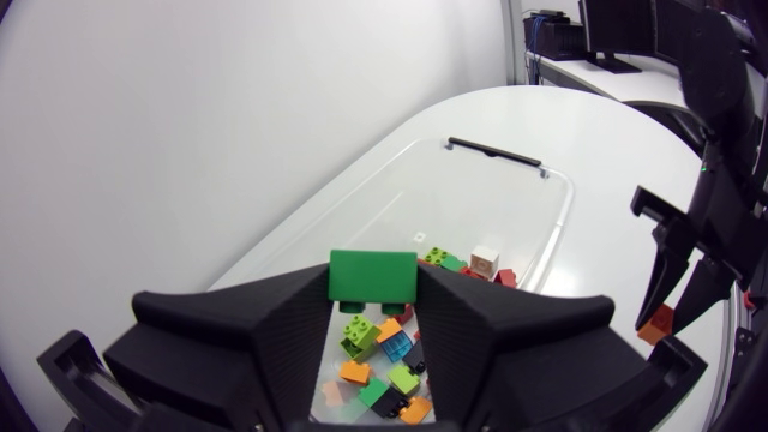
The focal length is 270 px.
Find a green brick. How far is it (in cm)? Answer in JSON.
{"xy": [373, 276], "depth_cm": 9.2}
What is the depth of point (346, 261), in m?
0.094
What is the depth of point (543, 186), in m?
0.225
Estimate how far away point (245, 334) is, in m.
0.037
